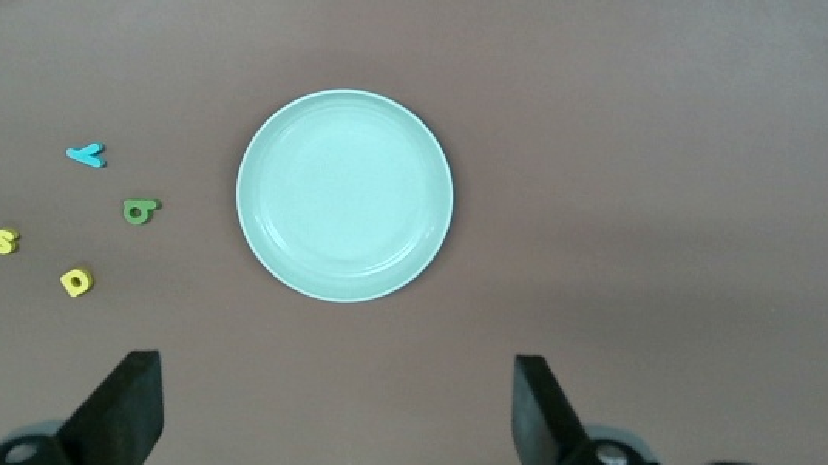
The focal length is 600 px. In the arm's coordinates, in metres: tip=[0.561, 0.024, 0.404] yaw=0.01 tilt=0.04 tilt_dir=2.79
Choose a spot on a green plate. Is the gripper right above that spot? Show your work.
Green plate: pixel (345, 196)
Where the gripper would land: (384, 171)
Gap right in the picture ≈ -0.037 m
Gap up in the picture ≈ -0.024 m
Picture right, in the arm's axes = (cos(yaw), sin(yaw)) = (cos(0.01), sin(0.01)) = (1.000, 0.010)
Picture up, in the arm's axes = (-sin(yaw), cos(yaw)) = (-0.010, 1.000)
Move = gap right × picture right + gap up × picture up = -0.037 × (1.000, 0.010) + (-0.024) × (-0.010, 1.000) = (-0.037, -0.024) m
Target = tip + move = (0.561, 0.024) + (-0.037, -0.024) = (0.524, 0.000) m
Distance to move = √((-0.037)² + (-0.024)²) = 0.044 m
Lined up (within 0.02 m)? 0.044 ≥ 0.02, so no
